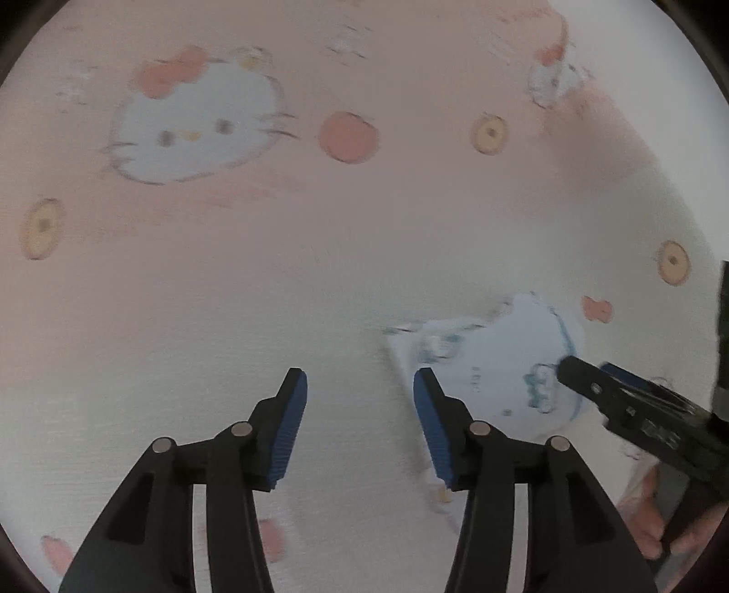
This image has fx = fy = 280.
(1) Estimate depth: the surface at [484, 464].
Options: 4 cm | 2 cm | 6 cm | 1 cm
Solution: 6 cm
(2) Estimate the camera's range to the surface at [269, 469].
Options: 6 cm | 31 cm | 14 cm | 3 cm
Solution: 6 cm
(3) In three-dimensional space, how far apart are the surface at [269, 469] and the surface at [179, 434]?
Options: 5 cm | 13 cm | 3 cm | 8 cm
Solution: 8 cm
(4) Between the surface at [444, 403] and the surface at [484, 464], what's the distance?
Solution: 3 cm
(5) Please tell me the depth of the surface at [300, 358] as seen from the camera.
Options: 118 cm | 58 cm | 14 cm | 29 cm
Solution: 14 cm
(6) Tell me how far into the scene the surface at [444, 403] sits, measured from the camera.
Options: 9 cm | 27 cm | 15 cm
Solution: 9 cm
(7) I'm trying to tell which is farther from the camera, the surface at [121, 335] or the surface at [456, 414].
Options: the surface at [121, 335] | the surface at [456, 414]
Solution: the surface at [121, 335]
